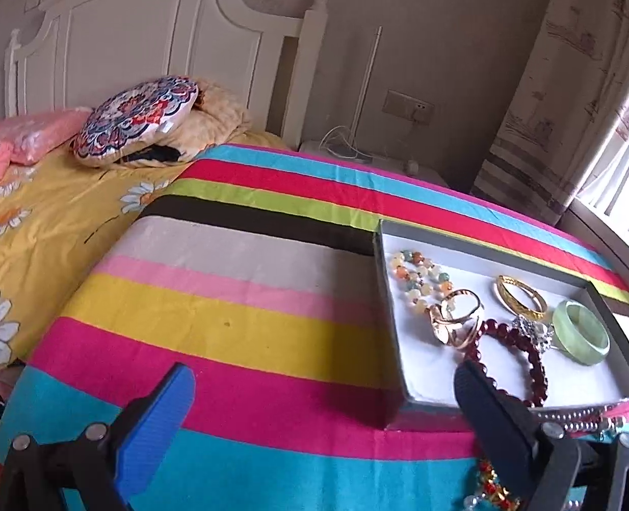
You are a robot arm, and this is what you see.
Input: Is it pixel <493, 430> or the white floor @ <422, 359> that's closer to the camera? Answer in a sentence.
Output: The nearer one is pixel <493, 430>.
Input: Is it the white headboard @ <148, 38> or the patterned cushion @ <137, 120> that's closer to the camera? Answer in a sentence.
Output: The nearer one is the patterned cushion.
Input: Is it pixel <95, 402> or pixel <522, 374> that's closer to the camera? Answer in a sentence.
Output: The nearer one is pixel <95, 402>.
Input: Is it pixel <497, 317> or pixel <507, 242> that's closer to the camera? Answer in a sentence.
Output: The nearer one is pixel <497, 317>.
